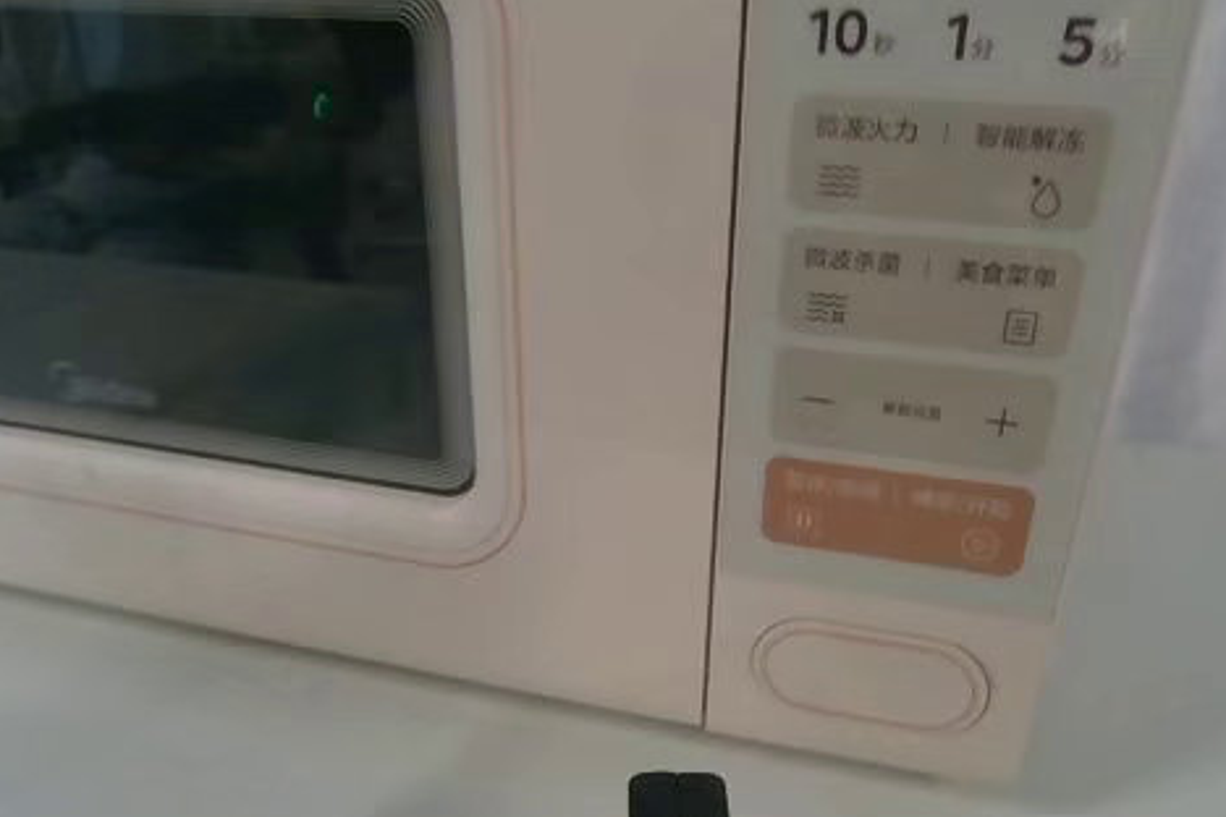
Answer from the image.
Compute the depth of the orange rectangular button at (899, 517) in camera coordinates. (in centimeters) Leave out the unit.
23.4
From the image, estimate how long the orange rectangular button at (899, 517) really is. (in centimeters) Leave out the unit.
5.9
